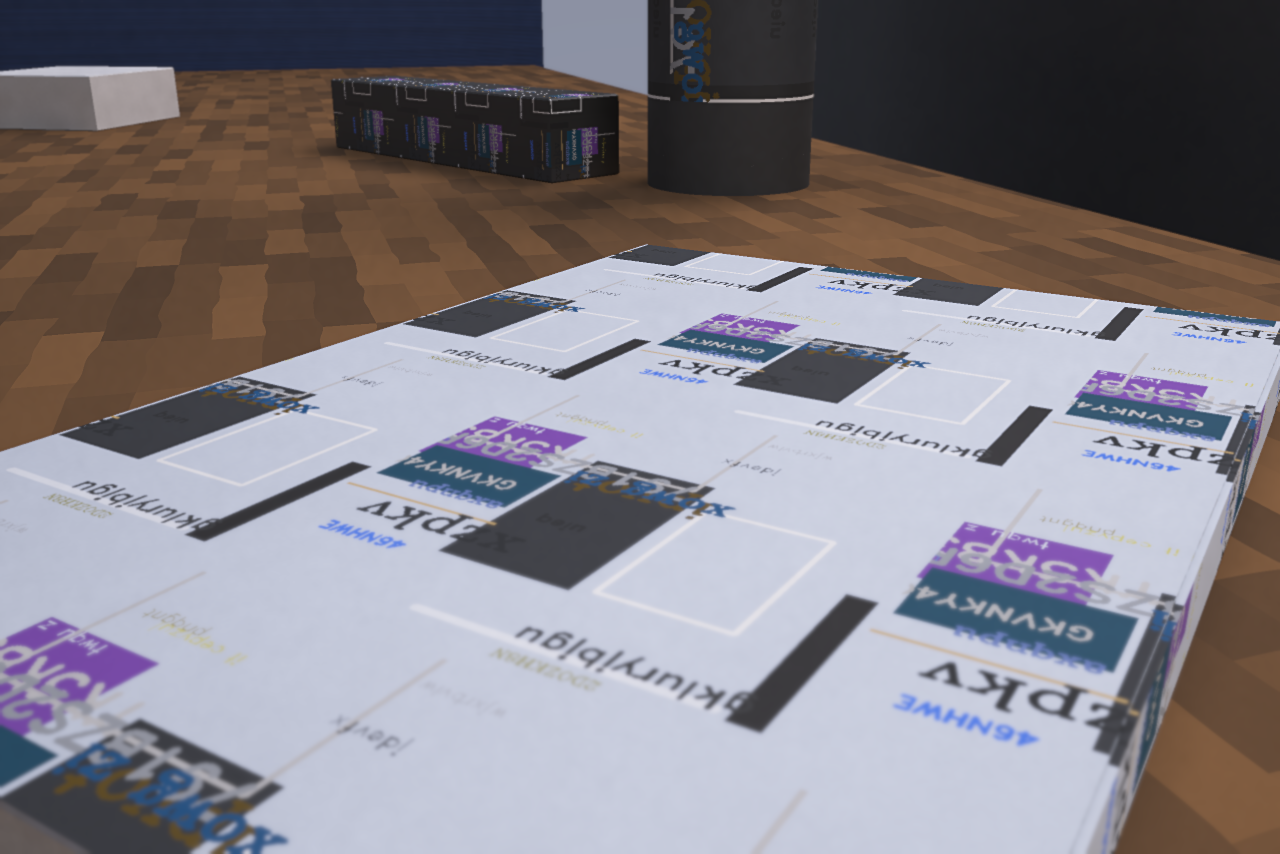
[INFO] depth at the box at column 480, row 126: 58.7 centimeters
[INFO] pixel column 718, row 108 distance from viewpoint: 51.0 centimeters
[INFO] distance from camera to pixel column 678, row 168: 52.7 centimeters
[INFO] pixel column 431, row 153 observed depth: 62.3 centimeters
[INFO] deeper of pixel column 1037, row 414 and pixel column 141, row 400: pixel column 141, row 400
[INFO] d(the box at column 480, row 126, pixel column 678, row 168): 11.8 centimeters
